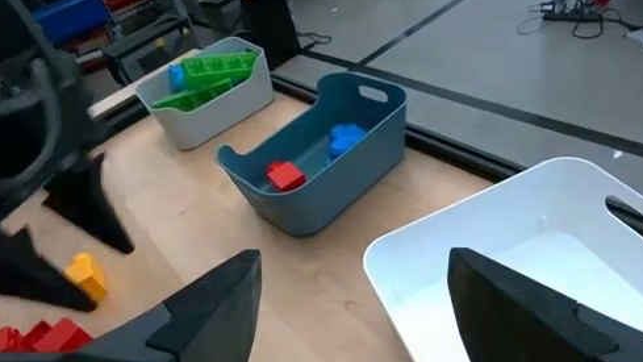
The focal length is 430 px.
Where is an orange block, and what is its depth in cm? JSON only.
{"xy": [84, 273], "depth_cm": 45.5}
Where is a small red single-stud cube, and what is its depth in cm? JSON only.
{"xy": [65, 340], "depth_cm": 39.9}
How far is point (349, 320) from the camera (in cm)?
36.6
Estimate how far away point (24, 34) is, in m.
2.731
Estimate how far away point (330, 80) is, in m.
0.548
